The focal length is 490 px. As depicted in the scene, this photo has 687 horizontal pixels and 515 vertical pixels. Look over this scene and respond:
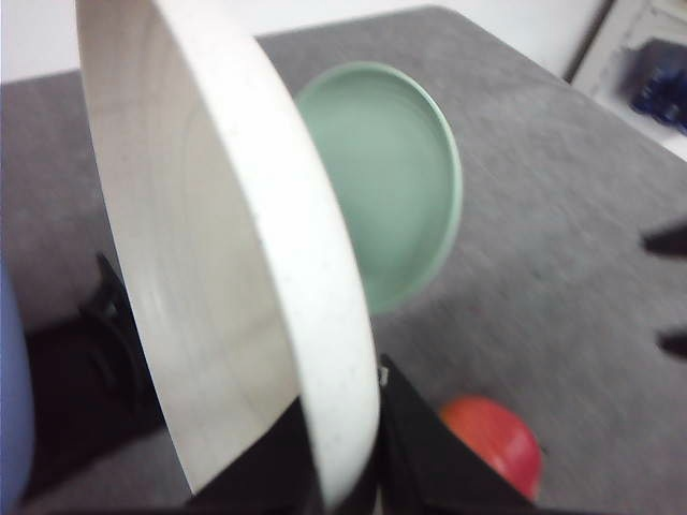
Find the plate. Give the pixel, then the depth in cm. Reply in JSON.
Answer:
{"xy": [216, 269], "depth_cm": 19.8}

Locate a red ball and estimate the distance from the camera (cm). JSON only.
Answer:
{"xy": [494, 440], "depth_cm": 31.8}

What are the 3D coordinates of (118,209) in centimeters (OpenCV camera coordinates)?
(-11.1, -2.2, 22.7)

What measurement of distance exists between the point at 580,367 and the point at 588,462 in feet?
0.292

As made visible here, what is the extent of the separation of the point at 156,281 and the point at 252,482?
17.8cm

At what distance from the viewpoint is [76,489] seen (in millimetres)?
321

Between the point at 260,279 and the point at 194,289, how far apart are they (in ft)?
0.177

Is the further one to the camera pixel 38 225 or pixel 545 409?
pixel 38 225

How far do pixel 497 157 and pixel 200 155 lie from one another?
533 millimetres

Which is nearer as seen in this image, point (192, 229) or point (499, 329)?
point (192, 229)

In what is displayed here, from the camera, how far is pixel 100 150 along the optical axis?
0.692 ft

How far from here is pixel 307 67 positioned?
71.3 cm

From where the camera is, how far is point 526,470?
12.36 inches

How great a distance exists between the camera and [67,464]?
0.314 meters

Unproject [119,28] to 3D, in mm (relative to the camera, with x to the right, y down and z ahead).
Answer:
(-78, -75, 162)

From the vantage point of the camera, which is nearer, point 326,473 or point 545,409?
point 326,473

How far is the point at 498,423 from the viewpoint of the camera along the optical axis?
327 mm

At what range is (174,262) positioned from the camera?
0.727 ft

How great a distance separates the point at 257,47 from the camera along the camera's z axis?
84mm
